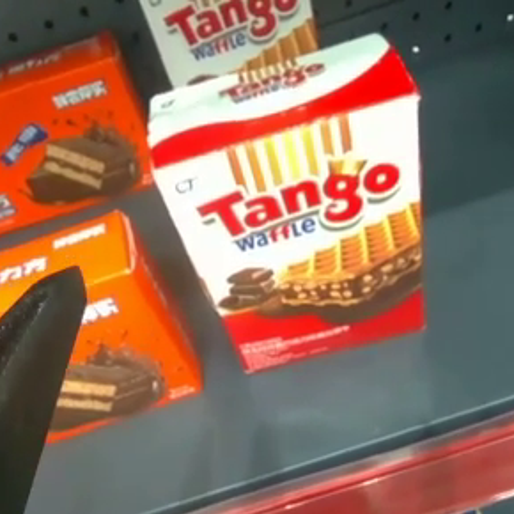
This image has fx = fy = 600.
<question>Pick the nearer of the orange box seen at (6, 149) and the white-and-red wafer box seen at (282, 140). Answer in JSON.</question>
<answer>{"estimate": "white-and-red wafer box"}</answer>
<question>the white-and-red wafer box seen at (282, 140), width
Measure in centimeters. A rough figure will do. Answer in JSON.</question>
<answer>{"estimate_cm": 10}</answer>
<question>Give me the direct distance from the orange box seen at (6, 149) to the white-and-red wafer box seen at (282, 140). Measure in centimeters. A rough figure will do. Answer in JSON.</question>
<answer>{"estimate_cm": 25}</answer>
